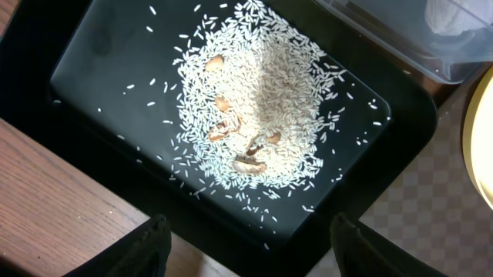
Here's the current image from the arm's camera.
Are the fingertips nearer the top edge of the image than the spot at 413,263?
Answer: Yes
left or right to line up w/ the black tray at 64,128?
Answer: Left
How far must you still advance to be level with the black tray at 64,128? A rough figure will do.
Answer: 4 inches
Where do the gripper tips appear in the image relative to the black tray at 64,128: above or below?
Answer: Below
